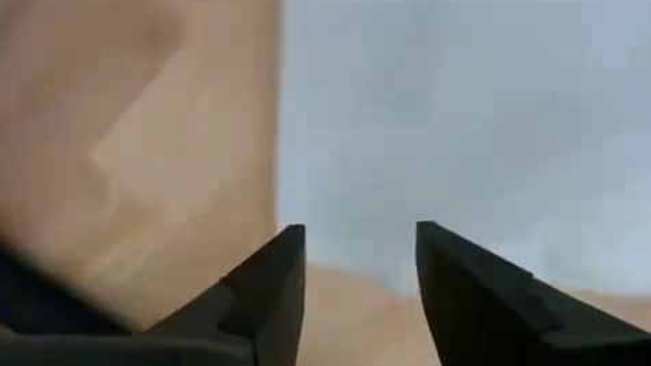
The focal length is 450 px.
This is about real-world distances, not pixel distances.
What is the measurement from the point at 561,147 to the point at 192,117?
0.14m

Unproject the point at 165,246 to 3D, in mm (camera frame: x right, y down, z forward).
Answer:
(-67, 26, 186)

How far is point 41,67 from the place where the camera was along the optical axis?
15.2 cm

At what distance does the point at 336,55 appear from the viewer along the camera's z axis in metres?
0.15

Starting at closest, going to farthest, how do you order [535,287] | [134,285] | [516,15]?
[535,287] → [516,15] → [134,285]

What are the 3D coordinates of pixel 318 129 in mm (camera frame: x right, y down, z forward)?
(-3, -19, 161)

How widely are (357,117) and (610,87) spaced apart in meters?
0.09

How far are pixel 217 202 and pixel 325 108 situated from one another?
0.06 meters

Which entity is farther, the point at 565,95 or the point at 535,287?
the point at 565,95

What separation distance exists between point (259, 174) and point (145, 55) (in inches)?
2.28

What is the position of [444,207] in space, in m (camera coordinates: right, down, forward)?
(0.047, 0.010, 0.175)

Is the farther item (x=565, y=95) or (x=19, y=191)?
(x=19, y=191)

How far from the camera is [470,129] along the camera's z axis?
0.16 meters

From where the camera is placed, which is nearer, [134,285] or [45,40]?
[45,40]

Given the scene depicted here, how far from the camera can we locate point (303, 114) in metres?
0.16

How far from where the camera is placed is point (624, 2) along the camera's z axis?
139 mm

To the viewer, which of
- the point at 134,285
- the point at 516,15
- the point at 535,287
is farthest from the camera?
the point at 134,285

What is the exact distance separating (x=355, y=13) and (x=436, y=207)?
0.08 m

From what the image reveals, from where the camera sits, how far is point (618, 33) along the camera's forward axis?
14.3 cm

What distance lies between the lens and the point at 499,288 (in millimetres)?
70

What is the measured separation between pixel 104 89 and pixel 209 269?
8.3 centimetres

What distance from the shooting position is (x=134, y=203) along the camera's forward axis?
0.579 ft

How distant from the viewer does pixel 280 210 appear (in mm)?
176
